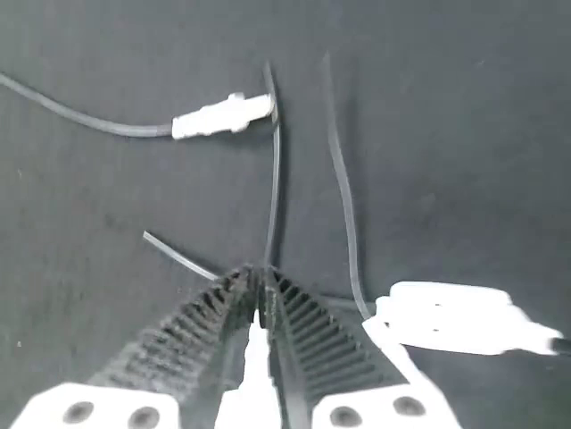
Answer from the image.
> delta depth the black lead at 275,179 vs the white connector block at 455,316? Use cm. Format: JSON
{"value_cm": 3.2}
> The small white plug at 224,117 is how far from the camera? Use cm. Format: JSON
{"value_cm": 20.8}
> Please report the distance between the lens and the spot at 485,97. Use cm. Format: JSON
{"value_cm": 21.1}
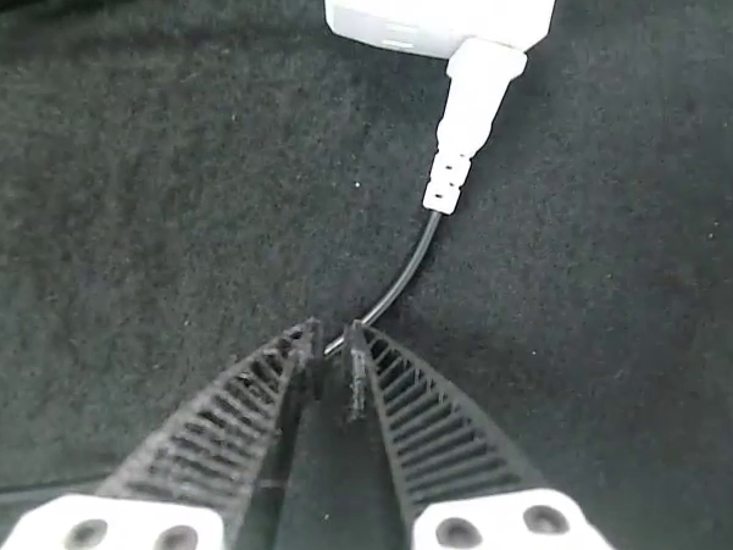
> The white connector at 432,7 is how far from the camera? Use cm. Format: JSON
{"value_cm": 10.9}
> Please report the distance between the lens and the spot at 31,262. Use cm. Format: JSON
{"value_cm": 12.8}
